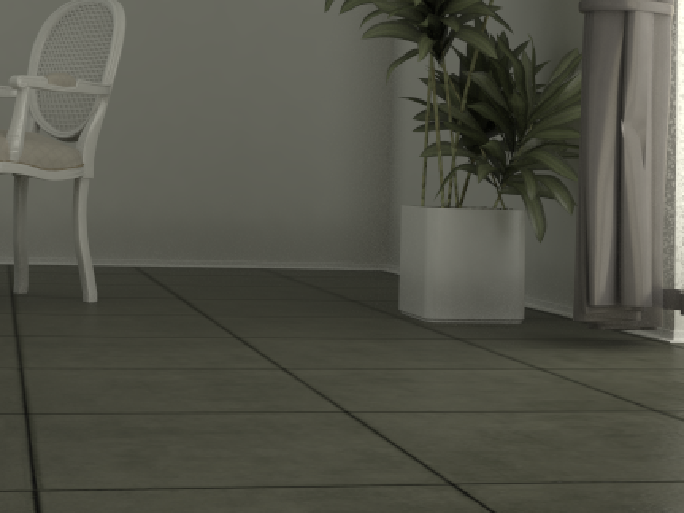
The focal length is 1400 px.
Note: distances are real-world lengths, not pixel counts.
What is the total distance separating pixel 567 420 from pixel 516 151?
1927mm

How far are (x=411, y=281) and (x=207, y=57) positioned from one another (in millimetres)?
2563

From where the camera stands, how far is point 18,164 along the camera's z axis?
437 cm

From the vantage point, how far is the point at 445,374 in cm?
322

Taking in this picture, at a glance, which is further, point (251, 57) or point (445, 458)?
point (251, 57)

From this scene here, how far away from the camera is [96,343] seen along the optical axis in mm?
3563

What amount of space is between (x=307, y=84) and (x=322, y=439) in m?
4.62

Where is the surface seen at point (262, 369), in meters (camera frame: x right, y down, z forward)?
(-0.18, 0.25, 3.20)

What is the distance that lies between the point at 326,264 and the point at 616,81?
3248mm

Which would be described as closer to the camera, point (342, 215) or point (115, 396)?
point (115, 396)

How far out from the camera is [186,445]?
2.27 metres

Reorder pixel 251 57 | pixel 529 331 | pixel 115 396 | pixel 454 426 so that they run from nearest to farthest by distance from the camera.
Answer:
pixel 454 426, pixel 115 396, pixel 529 331, pixel 251 57

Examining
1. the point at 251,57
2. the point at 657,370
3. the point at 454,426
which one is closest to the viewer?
the point at 454,426

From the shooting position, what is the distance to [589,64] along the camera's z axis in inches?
150

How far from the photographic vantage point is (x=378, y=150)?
22.8 feet

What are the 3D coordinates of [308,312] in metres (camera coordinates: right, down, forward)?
(-0.11, 0.18, 4.62)

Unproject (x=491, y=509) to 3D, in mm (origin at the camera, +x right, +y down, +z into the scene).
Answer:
(195, 328, 1908)

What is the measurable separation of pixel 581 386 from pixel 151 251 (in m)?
3.89

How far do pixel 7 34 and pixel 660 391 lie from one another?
4.30 m

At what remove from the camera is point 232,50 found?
674cm

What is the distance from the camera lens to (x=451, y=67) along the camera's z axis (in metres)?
6.03

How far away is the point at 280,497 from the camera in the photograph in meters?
1.92

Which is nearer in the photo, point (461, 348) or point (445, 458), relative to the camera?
point (445, 458)
